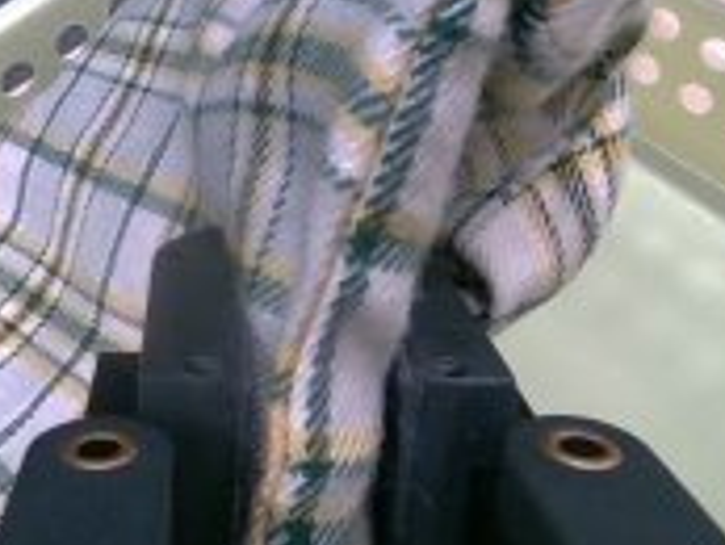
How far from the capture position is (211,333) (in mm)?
82

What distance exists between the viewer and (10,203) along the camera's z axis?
13.5 centimetres

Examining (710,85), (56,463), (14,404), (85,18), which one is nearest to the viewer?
(56,463)

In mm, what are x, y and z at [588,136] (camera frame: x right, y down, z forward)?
(23, -14, 100)

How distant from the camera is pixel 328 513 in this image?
74 millimetres

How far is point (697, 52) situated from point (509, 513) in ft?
0.644

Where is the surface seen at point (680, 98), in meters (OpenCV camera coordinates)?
(0.081, -0.045, 0.252)

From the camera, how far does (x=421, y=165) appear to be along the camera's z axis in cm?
7.2

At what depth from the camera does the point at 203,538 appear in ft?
0.249

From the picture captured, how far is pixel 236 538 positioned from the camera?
0.255ft

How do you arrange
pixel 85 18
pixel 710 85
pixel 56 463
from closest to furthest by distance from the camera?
pixel 56 463, pixel 85 18, pixel 710 85

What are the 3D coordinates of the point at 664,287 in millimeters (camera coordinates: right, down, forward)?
(74, 3, 246)

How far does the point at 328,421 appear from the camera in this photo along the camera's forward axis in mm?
75

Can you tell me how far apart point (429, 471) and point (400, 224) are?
0.070 ft

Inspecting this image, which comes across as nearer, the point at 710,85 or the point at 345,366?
the point at 345,366

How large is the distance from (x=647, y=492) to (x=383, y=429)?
2.1 cm

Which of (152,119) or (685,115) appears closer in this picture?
(152,119)

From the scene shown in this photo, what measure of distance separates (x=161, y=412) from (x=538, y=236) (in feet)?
0.148

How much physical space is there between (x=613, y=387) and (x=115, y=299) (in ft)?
0.475

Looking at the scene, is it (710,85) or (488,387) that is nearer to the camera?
(488,387)

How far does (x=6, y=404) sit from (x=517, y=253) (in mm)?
67

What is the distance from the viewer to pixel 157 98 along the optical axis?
0.132 m

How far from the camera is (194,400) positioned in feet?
0.247
